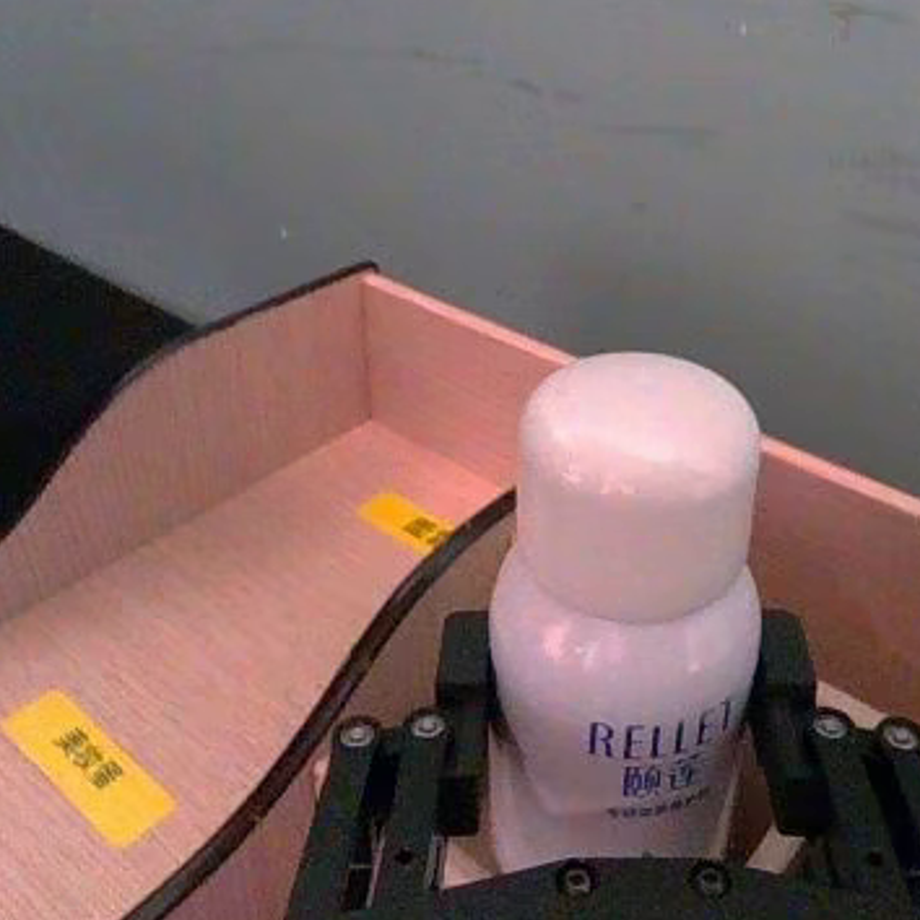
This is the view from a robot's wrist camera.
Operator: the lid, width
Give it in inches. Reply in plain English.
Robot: Maybe 1.3 inches.
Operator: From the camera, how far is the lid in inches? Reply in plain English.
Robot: Roughly 5.3 inches from the viewpoint.
